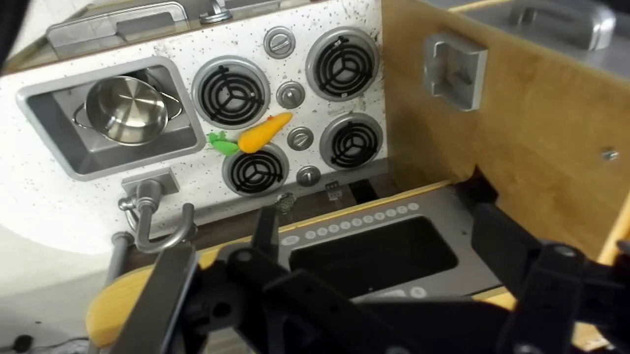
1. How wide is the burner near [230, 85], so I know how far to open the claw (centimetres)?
12.8 centimetres
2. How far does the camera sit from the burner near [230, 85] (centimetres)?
61.3 centimetres
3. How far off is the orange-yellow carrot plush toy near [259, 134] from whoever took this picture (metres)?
0.656 metres
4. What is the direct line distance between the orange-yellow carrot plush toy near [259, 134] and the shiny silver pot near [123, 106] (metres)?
0.234 metres
